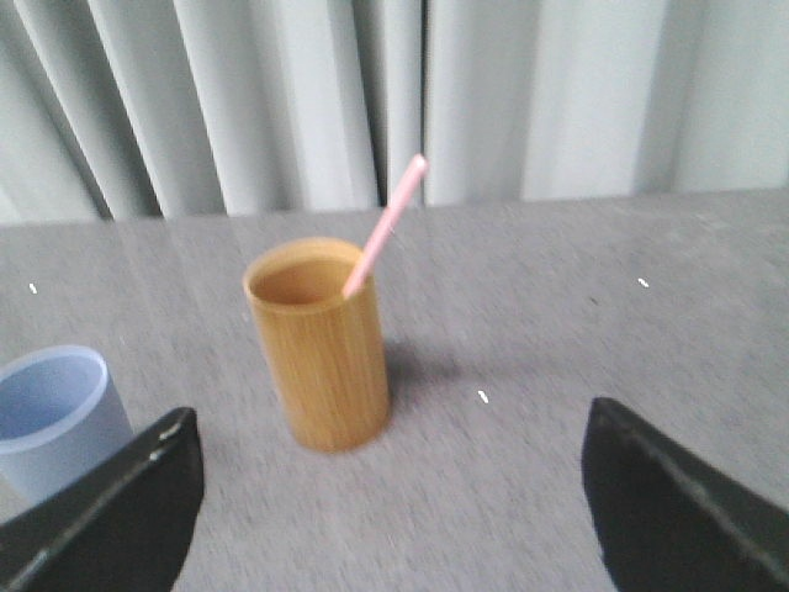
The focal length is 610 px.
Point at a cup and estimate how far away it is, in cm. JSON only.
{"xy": [322, 339], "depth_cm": 37.0}
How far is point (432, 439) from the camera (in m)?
0.436
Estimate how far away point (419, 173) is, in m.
0.317
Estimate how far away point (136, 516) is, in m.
0.086
